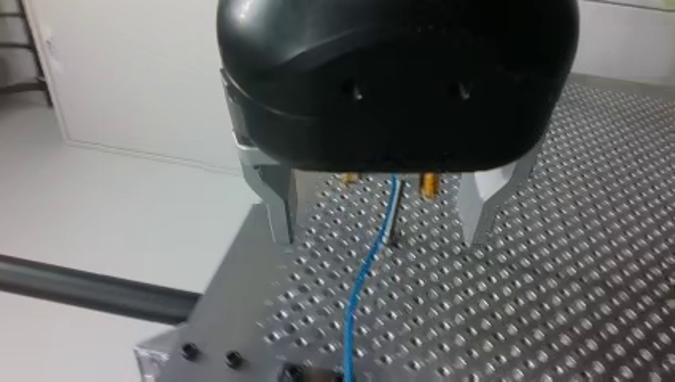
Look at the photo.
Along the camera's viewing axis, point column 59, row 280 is 400 millimetres out.
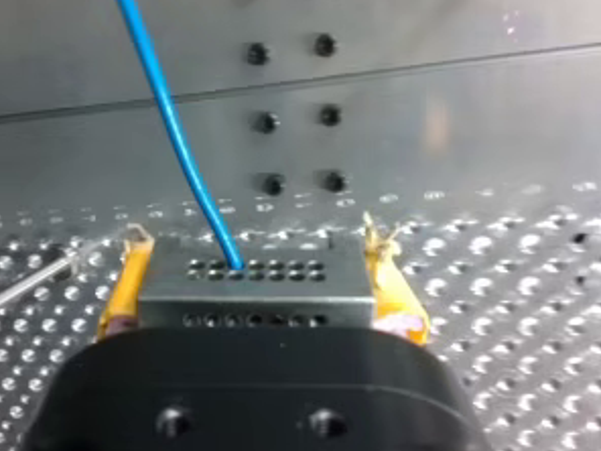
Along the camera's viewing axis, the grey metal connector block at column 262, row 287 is 107 millimetres out.
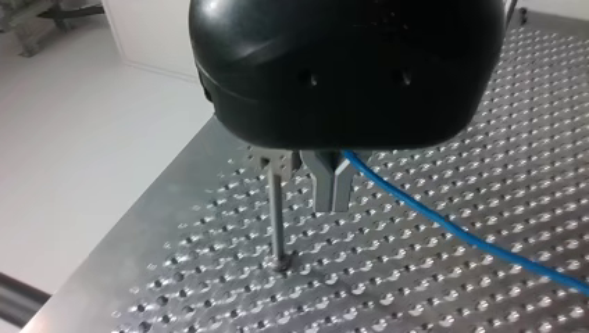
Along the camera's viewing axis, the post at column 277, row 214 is 266 millimetres out.
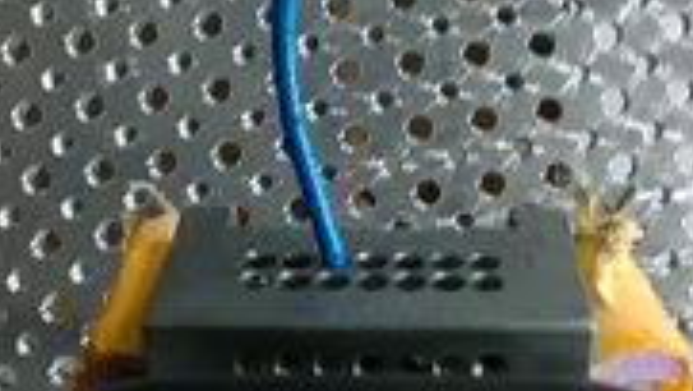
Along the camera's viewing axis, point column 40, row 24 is 355 millimetres out.
